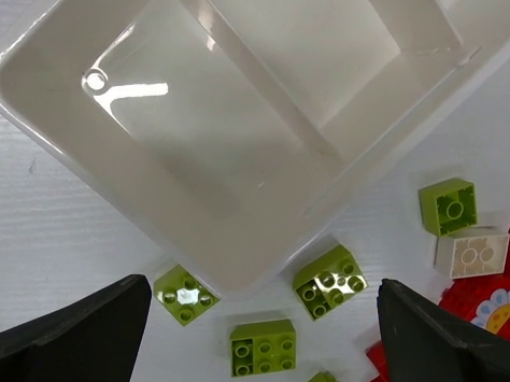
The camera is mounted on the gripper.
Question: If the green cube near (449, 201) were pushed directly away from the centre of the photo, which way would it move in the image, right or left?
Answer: right

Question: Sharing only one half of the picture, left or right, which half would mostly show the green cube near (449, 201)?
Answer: right

